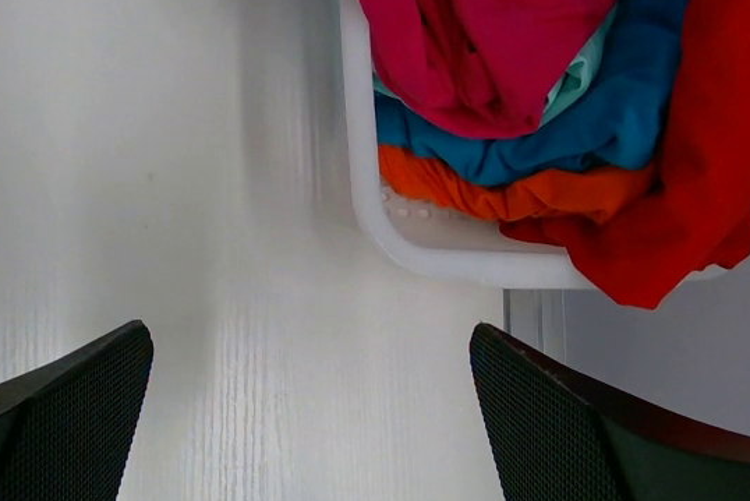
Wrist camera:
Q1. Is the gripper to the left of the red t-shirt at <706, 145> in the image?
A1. Yes

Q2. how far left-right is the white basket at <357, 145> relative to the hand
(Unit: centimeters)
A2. 1.9 cm to the right

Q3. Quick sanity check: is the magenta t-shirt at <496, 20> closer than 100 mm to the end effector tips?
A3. No

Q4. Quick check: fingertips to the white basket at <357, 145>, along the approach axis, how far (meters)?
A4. ~0.107 m

